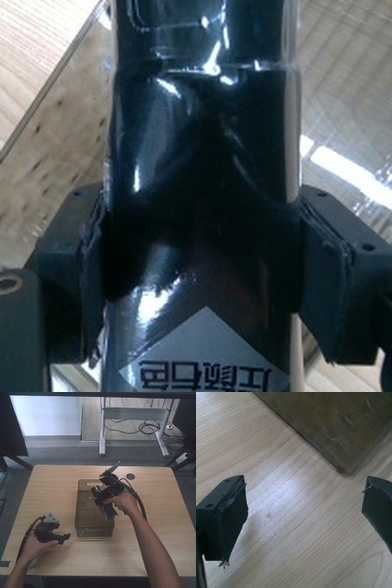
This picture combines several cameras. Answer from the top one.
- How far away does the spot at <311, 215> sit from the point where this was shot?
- It's 8.7 centimetres away.
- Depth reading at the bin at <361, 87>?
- The depth is 22.2 centimetres.
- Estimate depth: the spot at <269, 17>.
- About 7.4 centimetres from the camera.
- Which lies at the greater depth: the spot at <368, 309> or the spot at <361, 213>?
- The spot at <361, 213> is more distant.
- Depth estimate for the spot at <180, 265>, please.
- Approximately 7.6 centimetres.
